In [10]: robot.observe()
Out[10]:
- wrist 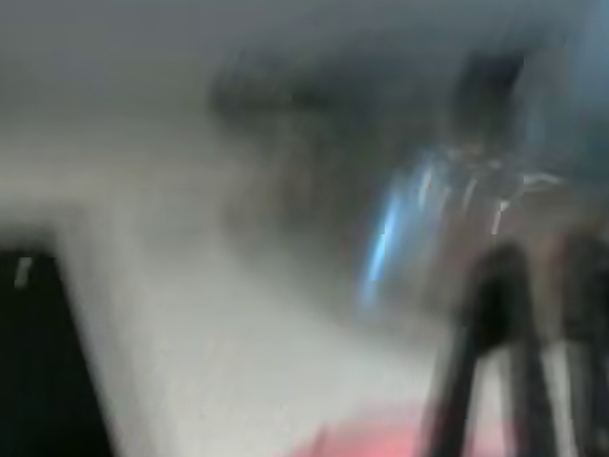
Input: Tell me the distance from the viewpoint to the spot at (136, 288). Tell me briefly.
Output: Close to 21.6 inches.
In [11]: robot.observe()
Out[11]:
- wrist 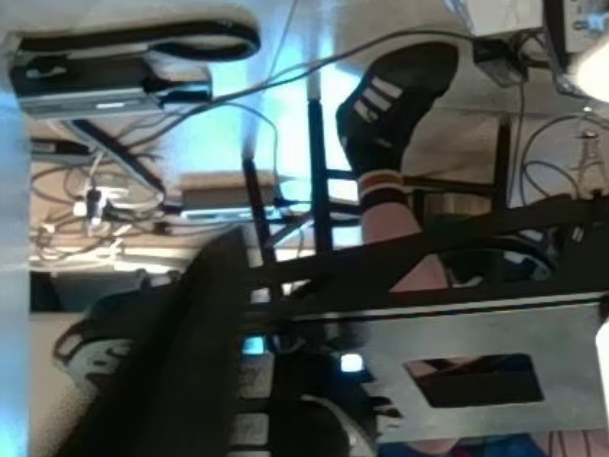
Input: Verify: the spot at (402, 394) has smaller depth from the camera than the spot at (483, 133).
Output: yes
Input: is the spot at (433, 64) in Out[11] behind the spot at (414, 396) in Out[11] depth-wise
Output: yes
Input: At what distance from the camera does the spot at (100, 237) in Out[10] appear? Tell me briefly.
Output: 23.0 inches from the camera.
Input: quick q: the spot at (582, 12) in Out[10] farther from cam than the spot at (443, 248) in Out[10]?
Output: yes
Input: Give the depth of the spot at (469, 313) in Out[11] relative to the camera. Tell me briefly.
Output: About 13.3 inches.
